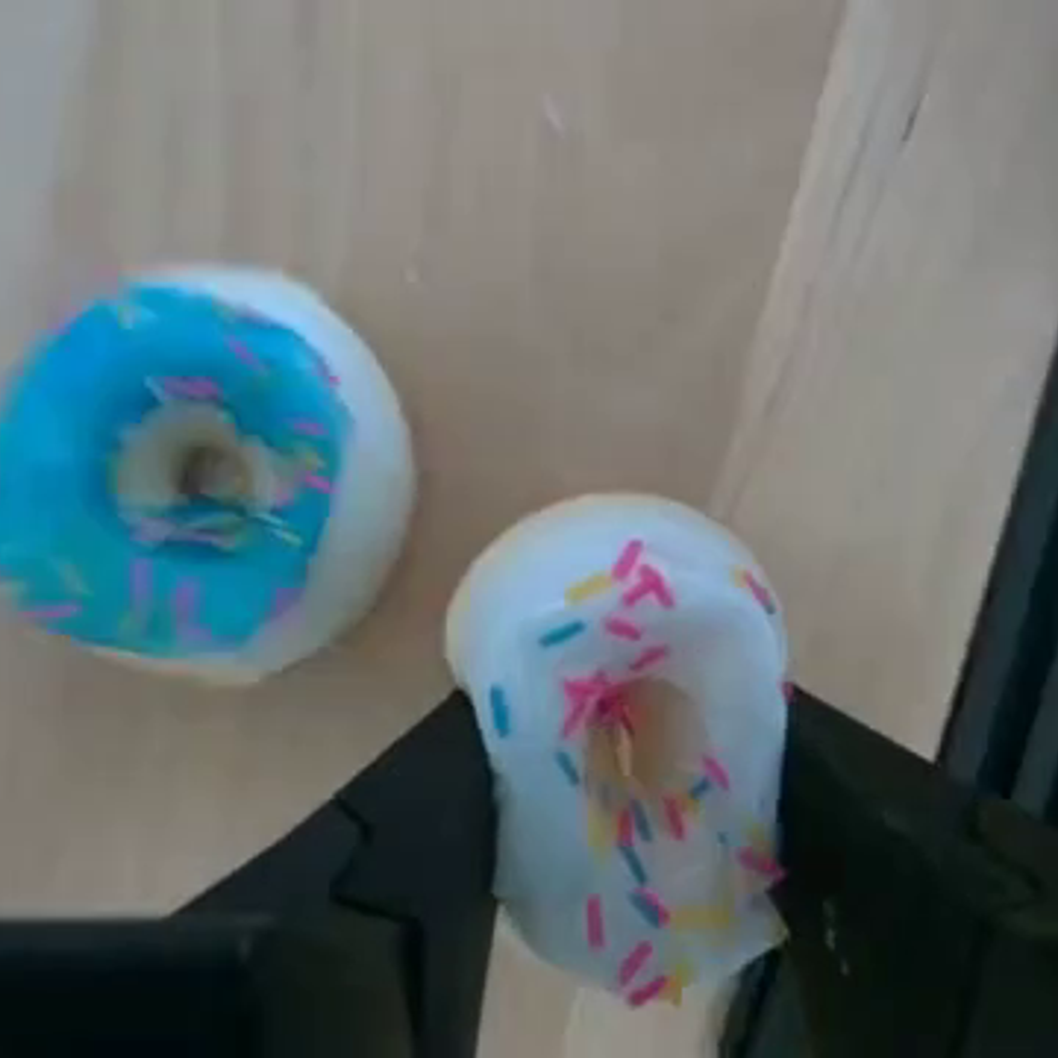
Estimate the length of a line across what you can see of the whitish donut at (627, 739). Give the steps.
Real span ~ 4.9 cm
Edge pixels: (585, 498), (688, 990)
Span in the image = sqrt((688 - 585)**2 + (990 - 498)**2) = 503 px
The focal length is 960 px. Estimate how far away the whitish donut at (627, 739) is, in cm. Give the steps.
Depth = focal length * real span / span in the image = 960 * 4.9 / 503 = 9.4 cm
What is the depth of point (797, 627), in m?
0.138
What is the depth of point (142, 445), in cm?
10.3
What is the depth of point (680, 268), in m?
0.130
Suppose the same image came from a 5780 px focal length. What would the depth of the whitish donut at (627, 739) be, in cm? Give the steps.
Depth = focal length * real span / span in the image = 5780 * 4.9 / 503 = 56.3 cm
